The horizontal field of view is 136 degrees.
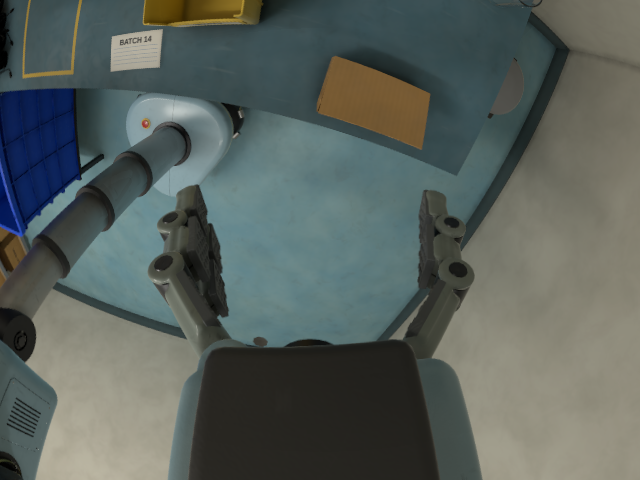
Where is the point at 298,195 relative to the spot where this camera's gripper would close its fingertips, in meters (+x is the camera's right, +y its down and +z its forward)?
(-0.110, -0.218, 1.262)

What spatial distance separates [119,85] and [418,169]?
1311mm

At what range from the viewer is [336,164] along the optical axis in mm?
1300

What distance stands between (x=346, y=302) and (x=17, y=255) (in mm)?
3229

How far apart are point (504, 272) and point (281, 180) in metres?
1.247

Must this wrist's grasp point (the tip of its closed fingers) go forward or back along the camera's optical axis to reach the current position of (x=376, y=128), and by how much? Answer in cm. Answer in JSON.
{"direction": "forward", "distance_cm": 19.4}

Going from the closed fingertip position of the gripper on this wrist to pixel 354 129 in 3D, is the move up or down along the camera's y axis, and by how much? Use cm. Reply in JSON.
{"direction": "up", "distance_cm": 18.6}

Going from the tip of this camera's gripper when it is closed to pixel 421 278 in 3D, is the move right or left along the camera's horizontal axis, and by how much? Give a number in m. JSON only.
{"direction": "right", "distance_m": 0.045}

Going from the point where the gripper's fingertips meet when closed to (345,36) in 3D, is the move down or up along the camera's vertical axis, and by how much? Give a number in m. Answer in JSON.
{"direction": "up", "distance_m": 0.322}

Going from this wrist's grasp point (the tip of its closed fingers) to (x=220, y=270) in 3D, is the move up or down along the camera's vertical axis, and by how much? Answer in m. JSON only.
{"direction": "down", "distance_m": 0.034}

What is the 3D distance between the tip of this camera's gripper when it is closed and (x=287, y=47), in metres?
0.384

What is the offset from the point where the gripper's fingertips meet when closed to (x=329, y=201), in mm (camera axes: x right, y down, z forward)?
(54, -189, 1286)

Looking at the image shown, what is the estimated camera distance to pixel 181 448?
39 mm

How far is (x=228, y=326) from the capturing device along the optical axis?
2174mm

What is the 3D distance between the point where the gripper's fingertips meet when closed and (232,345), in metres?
0.096

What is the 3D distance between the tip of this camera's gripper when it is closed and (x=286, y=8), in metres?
0.409

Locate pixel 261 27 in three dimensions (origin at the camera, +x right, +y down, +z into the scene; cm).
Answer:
(-9.8, -35.5, 34.5)

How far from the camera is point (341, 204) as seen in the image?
1443 mm

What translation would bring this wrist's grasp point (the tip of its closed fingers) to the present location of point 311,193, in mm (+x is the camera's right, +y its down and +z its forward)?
(-42, -227, 1256)

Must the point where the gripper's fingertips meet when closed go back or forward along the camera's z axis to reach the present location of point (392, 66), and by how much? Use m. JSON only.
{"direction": "forward", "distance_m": 0.245}
